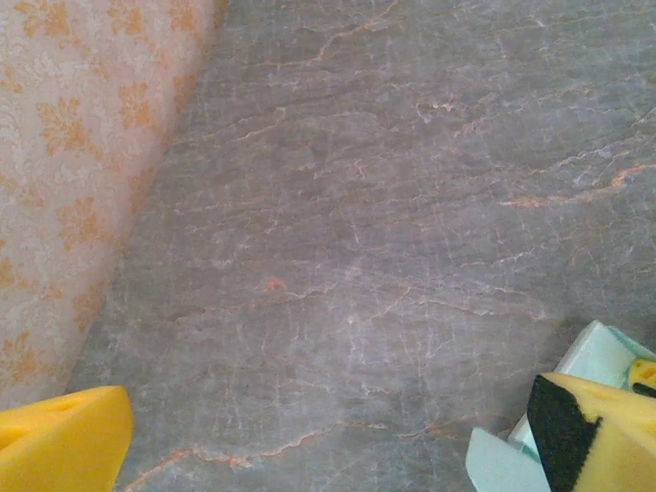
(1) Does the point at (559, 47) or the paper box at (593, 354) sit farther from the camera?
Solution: the point at (559, 47)
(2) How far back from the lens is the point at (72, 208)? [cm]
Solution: about 39.1 centimeters
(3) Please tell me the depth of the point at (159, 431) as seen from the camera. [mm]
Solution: about 349 millimeters
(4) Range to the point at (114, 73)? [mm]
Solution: about 410 millimeters
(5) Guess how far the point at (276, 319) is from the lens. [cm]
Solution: about 36.2 centimeters
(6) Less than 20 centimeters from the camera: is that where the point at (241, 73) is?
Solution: no
